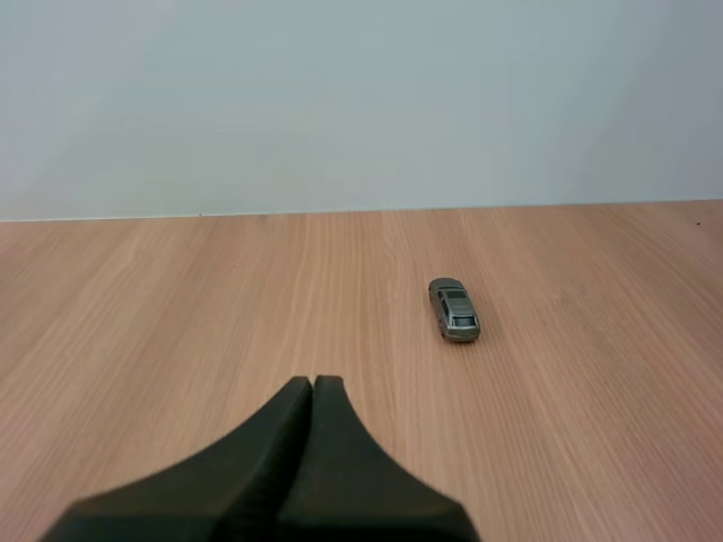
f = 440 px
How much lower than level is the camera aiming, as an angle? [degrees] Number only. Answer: 35
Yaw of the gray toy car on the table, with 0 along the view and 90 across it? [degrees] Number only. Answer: 6
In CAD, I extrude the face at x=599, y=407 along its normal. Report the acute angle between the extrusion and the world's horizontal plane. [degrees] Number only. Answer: 90
